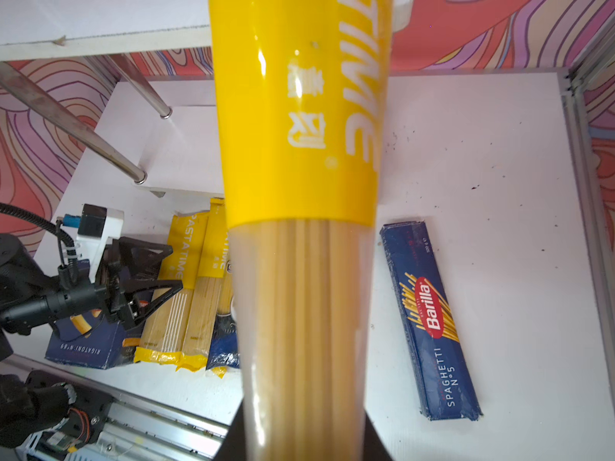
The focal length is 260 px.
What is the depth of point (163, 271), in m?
0.51
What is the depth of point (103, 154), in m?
0.46
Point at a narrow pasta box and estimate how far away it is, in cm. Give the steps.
Location: (447, 396)
Edge pixels: (404, 330), (452, 316)
Span in the image = sqrt((452 - 404)^2 + (330 - 316)^2) = 50 px
Actual span ≈ 7.1 cm
Distance from the camera = focal length * actual span / span in the image = 260 * 7.1 / 50 = 36.9 cm
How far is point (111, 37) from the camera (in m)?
0.23
